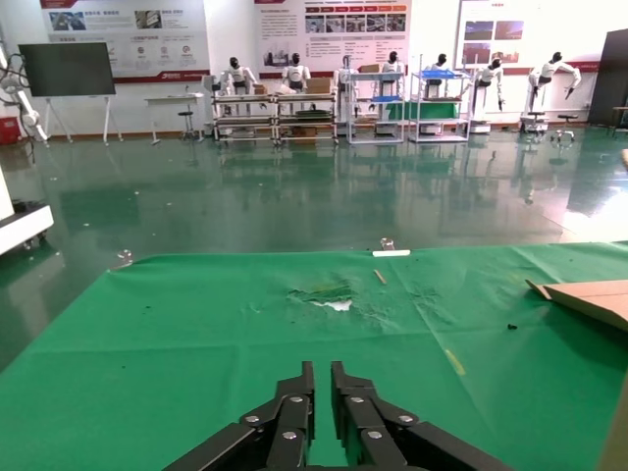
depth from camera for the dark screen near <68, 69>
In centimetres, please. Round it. 504
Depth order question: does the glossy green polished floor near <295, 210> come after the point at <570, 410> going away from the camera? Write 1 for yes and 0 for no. 1
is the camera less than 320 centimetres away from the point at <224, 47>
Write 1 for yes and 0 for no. 0
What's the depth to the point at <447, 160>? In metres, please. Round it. 4.23
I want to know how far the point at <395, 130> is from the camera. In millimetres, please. 5147
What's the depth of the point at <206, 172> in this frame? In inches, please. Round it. 156
